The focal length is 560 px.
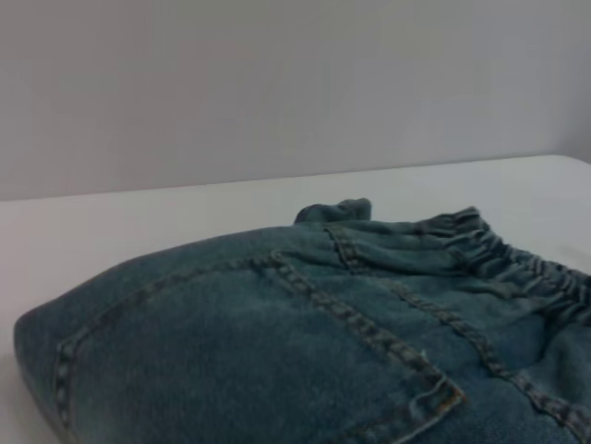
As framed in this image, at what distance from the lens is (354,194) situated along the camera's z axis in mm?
507

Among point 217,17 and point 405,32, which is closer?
point 217,17

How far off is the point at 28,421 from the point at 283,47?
0.33 m

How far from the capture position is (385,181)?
1.802 feet

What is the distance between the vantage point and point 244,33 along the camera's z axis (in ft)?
1.40

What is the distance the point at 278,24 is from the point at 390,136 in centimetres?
17.7

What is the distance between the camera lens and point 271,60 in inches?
17.70

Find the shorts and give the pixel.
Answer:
(277,351)

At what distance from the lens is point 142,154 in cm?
42.9

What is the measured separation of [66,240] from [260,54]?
203mm

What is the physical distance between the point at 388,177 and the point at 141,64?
269 millimetres

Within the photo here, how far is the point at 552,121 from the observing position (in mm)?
686

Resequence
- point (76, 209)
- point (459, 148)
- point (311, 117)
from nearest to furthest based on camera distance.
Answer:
point (76, 209)
point (311, 117)
point (459, 148)

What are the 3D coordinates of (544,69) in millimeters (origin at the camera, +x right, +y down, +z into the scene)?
(285, -173, 636)

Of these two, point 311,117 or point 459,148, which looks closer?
point 311,117

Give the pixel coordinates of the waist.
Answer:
[517,264]

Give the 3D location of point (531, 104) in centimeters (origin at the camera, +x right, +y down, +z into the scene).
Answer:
(27.7, -13.8, 65.1)

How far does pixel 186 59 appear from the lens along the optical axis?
0.41m

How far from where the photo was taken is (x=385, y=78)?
0.52 metres
